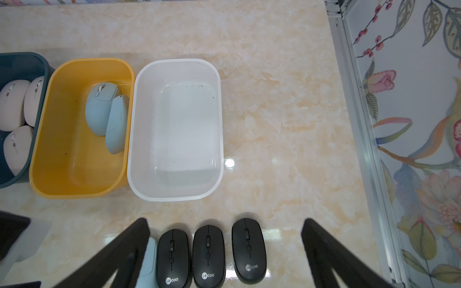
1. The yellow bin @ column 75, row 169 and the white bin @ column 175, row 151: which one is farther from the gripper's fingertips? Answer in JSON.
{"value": "yellow bin"}
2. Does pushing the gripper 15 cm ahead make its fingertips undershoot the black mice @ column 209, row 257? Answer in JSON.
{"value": false}
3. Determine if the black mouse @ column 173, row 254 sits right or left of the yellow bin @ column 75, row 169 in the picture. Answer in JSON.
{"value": "right"}
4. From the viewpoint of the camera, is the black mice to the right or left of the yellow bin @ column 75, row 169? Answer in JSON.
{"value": "right"}
